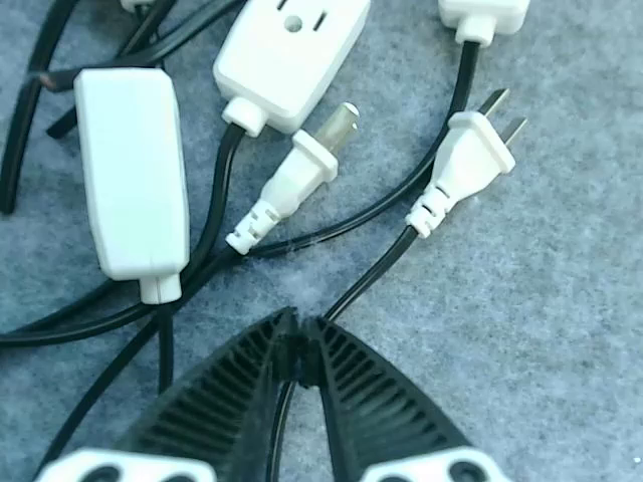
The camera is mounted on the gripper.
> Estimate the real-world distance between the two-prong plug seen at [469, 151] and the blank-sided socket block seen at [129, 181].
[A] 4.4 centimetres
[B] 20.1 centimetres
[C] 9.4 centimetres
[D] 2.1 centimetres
[C] 9.4 centimetres
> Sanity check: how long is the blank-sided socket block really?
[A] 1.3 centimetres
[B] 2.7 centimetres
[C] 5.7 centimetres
[C] 5.7 centimetres
